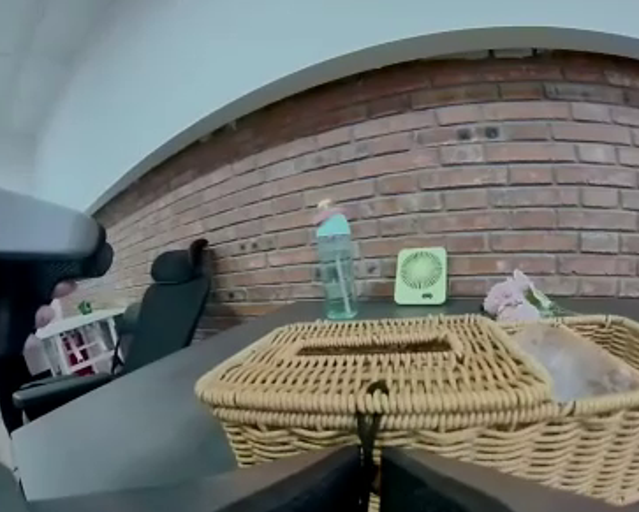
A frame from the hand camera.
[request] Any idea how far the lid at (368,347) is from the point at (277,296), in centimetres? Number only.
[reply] 83.9
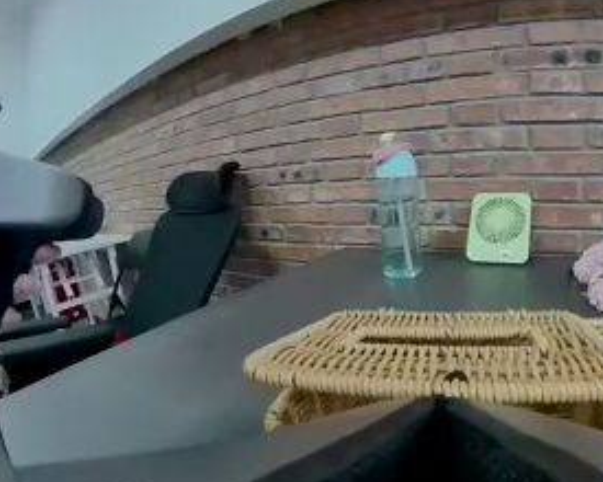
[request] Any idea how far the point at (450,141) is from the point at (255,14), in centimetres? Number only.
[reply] 66.8
